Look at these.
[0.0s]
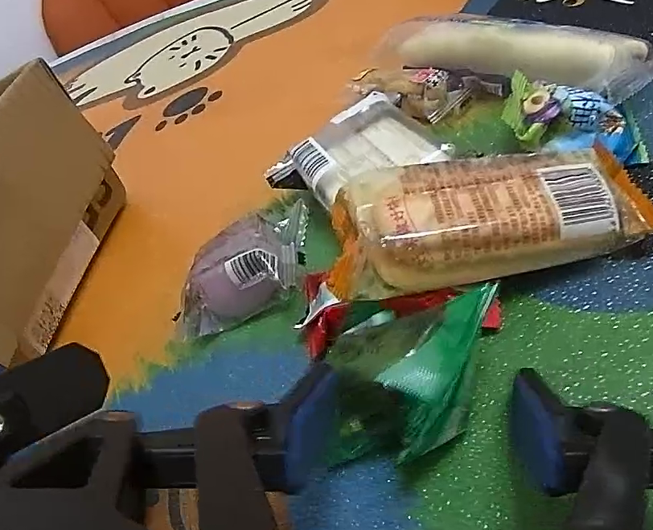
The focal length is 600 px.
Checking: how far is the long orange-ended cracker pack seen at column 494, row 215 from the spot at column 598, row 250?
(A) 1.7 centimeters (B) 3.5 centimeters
(B)

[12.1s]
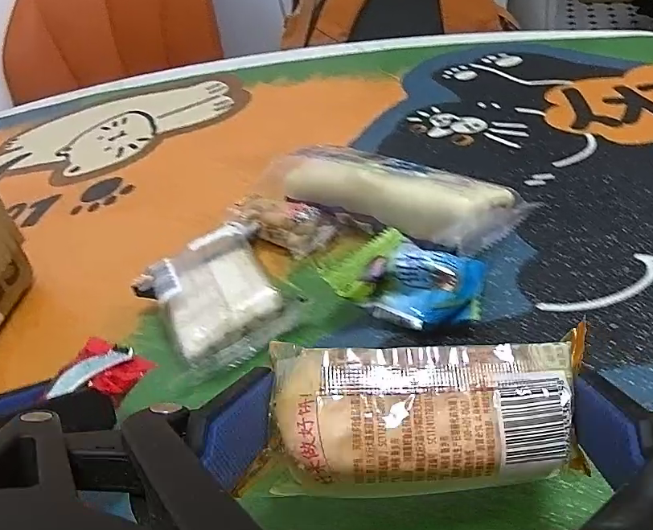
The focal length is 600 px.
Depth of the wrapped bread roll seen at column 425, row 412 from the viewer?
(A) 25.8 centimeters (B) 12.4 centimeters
(B)

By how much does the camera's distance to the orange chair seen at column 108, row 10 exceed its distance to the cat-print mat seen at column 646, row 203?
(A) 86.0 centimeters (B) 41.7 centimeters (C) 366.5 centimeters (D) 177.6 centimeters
(A)

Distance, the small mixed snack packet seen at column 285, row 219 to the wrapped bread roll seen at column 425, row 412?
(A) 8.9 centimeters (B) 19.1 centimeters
(B)

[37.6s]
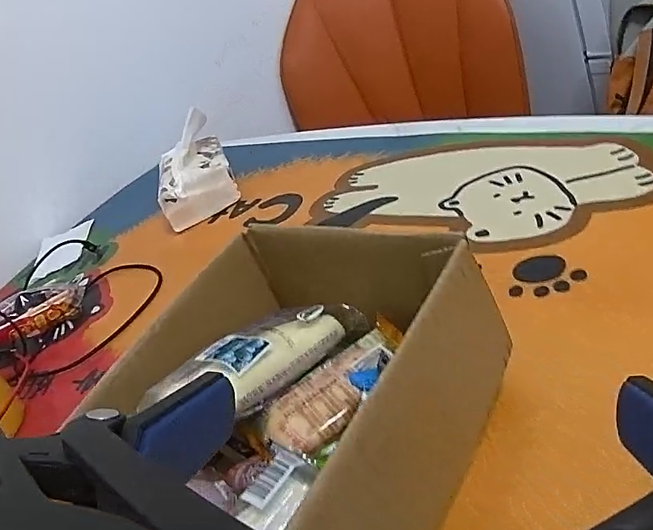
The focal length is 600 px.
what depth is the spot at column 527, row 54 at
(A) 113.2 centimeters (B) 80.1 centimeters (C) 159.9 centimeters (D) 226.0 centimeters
(A)

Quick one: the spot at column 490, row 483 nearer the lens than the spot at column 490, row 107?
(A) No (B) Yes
(B)

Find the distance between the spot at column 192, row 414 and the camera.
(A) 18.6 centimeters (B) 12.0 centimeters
(B)

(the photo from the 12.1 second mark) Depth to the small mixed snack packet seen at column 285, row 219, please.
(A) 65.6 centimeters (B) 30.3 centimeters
(B)

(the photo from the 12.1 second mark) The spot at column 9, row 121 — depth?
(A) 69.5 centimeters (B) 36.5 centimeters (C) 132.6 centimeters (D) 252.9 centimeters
(A)

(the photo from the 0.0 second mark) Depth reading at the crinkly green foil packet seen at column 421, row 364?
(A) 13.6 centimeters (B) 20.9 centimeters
(A)

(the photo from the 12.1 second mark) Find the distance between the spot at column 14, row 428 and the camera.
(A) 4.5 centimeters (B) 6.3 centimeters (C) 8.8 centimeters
(C)

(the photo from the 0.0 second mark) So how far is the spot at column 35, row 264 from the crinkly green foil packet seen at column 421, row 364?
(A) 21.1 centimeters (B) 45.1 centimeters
(A)

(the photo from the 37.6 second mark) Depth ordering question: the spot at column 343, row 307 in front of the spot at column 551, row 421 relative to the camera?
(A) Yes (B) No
(B)

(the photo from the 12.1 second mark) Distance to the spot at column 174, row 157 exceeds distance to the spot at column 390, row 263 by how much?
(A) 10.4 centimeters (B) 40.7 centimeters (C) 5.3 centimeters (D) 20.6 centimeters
(D)

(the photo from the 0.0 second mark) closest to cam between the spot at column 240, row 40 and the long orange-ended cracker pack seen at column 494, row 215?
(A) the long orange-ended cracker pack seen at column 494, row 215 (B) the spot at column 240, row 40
(A)

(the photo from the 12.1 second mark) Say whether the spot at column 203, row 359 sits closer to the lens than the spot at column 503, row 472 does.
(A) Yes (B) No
(B)

